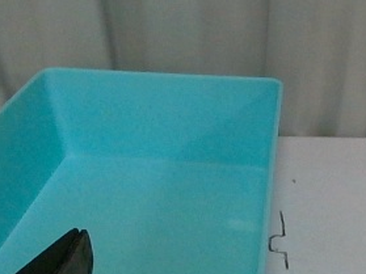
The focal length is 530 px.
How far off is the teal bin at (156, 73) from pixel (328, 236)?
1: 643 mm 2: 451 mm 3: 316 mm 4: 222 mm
4
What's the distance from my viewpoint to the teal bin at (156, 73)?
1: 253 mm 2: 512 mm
2
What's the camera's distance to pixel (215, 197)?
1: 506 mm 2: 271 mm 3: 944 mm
1
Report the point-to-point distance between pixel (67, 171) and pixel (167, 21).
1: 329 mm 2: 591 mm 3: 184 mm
3
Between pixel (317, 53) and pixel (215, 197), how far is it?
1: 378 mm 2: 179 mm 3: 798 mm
2
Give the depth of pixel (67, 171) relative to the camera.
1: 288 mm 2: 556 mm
2
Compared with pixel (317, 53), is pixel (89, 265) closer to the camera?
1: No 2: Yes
2
